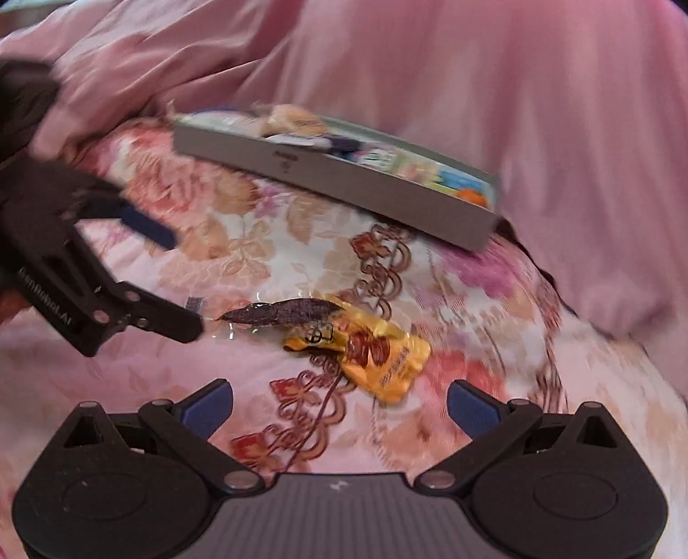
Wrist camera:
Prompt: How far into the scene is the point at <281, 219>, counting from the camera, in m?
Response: 0.290 m.

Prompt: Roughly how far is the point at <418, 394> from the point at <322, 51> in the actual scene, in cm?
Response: 47.8 cm.

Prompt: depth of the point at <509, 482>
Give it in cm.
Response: 4.9 cm.

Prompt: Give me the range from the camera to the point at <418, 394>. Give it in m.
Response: 0.206 m.

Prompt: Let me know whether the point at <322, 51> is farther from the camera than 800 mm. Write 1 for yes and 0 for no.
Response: 0

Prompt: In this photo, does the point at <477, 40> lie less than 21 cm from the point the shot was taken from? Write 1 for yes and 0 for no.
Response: 0

